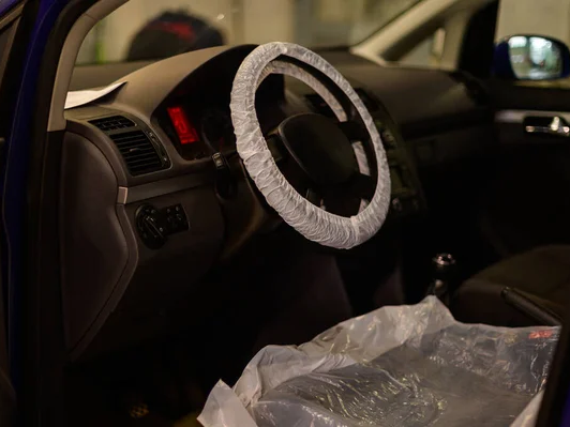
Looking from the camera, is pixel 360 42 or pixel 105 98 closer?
pixel 105 98

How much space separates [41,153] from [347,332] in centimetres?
72

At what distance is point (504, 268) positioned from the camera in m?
2.06

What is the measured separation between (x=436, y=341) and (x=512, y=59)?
138 cm

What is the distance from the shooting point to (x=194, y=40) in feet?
9.50

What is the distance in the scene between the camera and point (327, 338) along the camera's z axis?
1.68 metres

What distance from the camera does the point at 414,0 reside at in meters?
2.89

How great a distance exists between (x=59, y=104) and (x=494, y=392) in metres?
1.00

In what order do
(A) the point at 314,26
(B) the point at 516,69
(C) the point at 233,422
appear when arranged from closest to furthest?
1. (C) the point at 233,422
2. (B) the point at 516,69
3. (A) the point at 314,26

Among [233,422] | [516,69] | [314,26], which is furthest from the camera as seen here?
[314,26]

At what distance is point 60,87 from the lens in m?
1.50

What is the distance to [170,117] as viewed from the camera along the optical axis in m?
1.74

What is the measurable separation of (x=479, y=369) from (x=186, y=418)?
0.87m

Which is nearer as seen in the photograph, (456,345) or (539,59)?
(456,345)

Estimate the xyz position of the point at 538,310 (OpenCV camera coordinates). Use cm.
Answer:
(57, 22, 178)

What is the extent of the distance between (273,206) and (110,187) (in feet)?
1.07

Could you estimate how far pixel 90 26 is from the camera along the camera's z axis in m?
1.53

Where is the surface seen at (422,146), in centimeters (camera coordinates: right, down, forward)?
(44, -22, 253)

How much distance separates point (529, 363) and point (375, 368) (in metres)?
0.30

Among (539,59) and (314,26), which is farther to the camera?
(314,26)

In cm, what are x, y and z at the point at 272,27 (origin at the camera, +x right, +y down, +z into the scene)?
(-8, -120, 510)

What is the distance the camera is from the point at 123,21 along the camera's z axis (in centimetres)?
301

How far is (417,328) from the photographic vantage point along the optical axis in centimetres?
170
